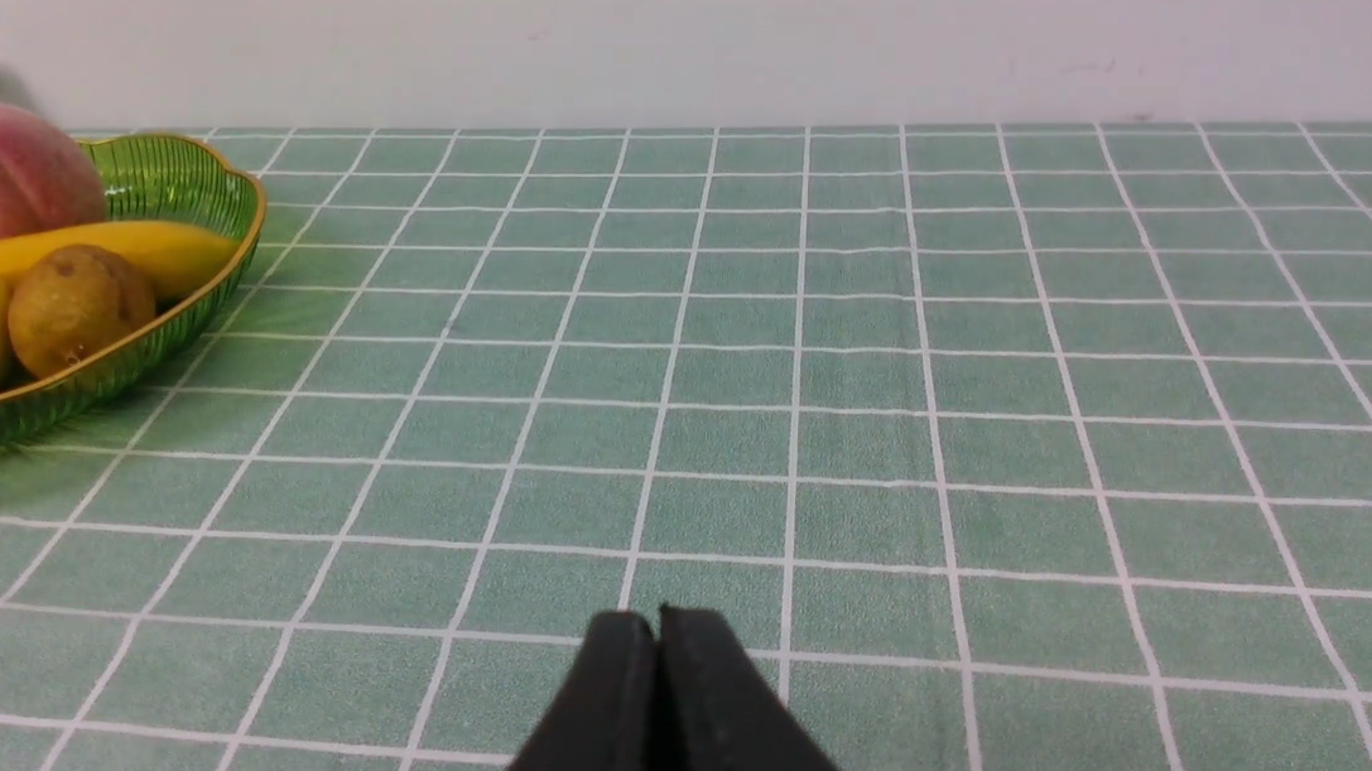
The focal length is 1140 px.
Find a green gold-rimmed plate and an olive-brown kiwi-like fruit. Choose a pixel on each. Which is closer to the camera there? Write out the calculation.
Green gold-rimmed plate: pixel (163, 172), depth ≈ 55.7 cm
Olive-brown kiwi-like fruit: pixel (80, 308), depth ≈ 42.0 cm
Comparison: 42.0 < 55.7
Closer: olive-brown kiwi-like fruit
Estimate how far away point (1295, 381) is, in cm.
41.6
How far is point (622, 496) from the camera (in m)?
0.387
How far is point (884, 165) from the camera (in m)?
0.575
